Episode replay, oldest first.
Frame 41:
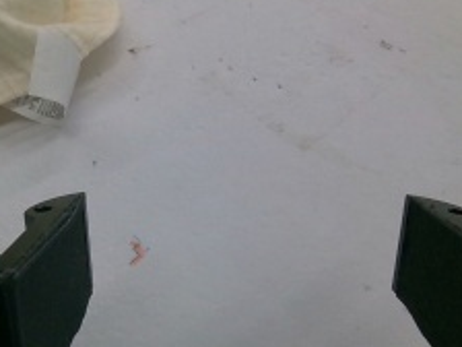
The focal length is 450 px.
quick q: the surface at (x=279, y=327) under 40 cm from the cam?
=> Yes
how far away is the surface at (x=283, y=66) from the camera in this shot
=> Roughly 25.1 cm
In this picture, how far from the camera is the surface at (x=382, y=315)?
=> Roughly 15.3 cm
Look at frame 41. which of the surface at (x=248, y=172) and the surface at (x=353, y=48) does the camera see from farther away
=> The surface at (x=353, y=48)
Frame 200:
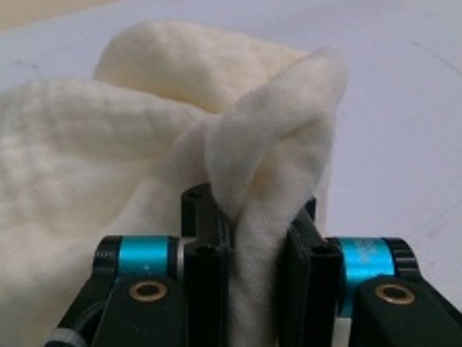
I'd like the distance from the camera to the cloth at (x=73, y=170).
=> Roughly 14.5 cm
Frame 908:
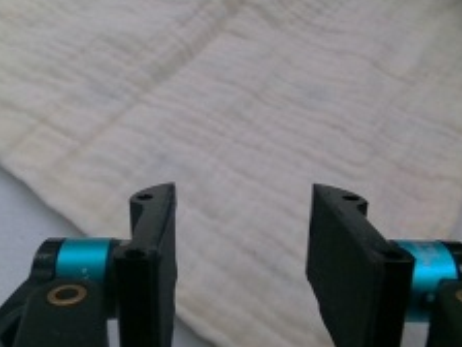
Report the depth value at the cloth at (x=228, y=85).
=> Roughly 21.1 cm
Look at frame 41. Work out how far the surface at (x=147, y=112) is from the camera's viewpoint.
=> Roughly 22.4 cm
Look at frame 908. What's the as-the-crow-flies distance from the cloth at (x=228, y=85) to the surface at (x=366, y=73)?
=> Roughly 7.4 cm
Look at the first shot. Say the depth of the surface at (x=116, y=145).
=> Roughly 20.7 cm
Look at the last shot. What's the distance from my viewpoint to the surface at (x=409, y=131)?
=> Roughly 21.0 cm
